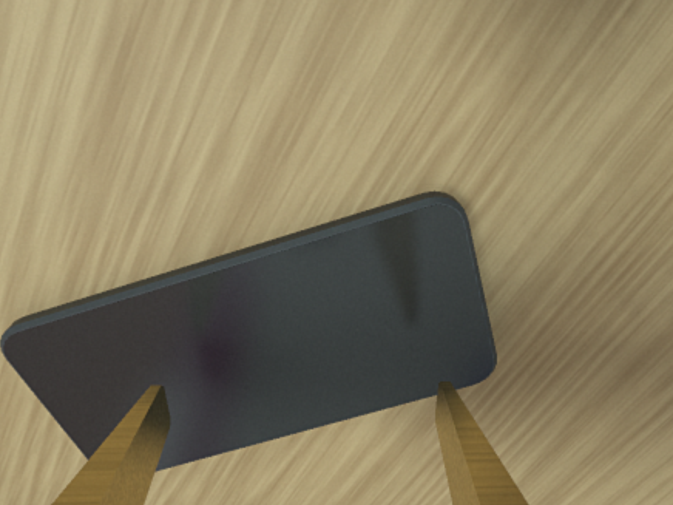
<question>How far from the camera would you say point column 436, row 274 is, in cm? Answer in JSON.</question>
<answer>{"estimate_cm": 16.1}</answer>
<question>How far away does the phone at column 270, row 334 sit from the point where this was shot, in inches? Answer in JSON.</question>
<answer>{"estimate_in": 6.7}</answer>
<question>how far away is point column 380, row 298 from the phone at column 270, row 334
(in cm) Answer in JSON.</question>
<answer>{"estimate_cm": 3.9}</answer>
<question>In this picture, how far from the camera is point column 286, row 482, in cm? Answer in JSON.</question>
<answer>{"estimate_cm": 21.3}</answer>
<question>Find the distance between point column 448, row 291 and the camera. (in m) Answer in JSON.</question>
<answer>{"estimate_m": 0.164}</answer>
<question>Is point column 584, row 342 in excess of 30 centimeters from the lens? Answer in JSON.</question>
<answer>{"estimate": false}</answer>
